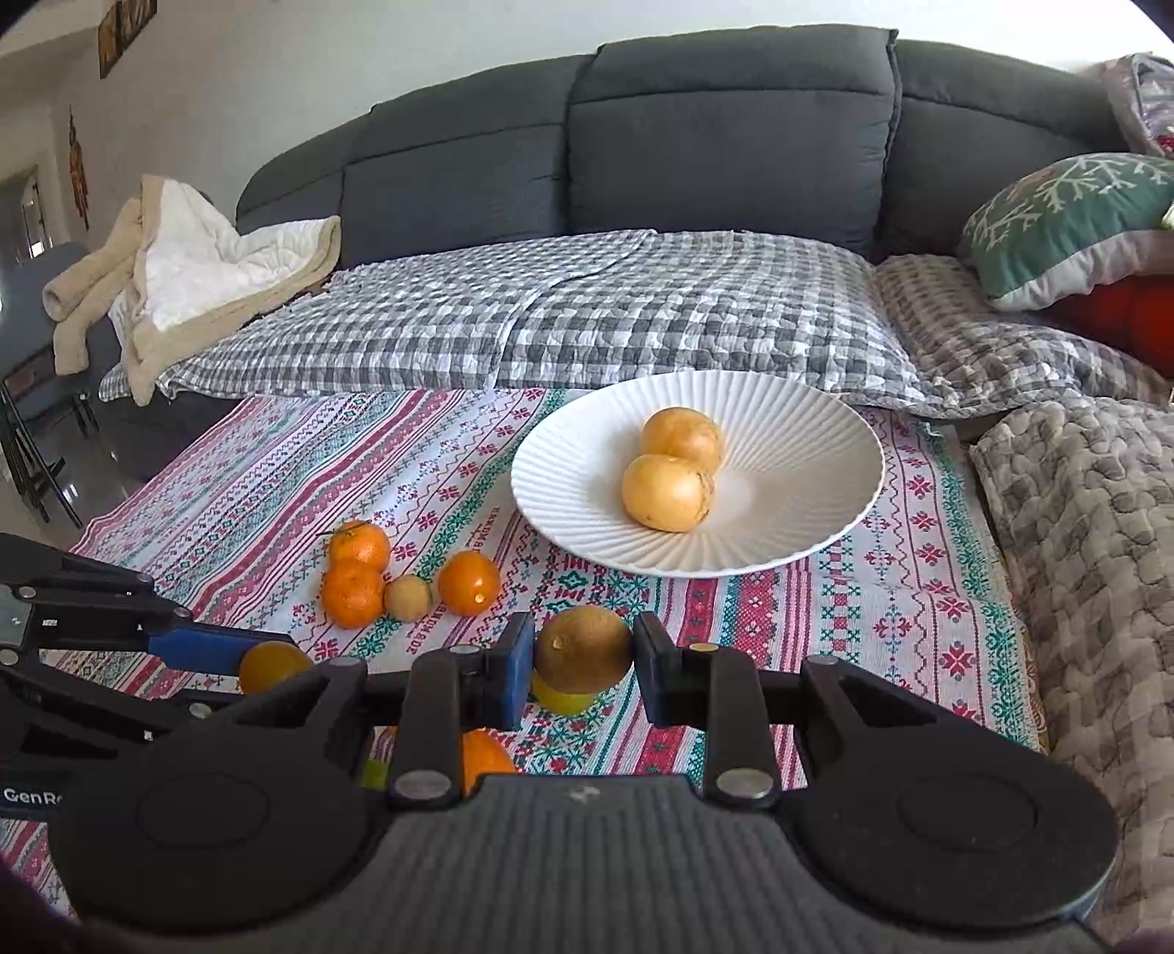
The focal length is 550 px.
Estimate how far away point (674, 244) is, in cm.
76.4
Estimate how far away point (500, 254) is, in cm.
83.2
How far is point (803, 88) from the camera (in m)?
0.634
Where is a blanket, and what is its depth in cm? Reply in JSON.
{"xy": [193, 279], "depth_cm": 98.9}
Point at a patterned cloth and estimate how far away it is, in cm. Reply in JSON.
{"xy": [907, 597], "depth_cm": 22.1}
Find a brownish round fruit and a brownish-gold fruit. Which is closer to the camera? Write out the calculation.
Brownish round fruit: pixel (585, 643), depth ≈ 13.7 cm
Brownish-gold fruit: pixel (666, 492), depth ≈ 27.4 cm
Depths: 13.7 < 27.4
Closer to the camera: brownish round fruit
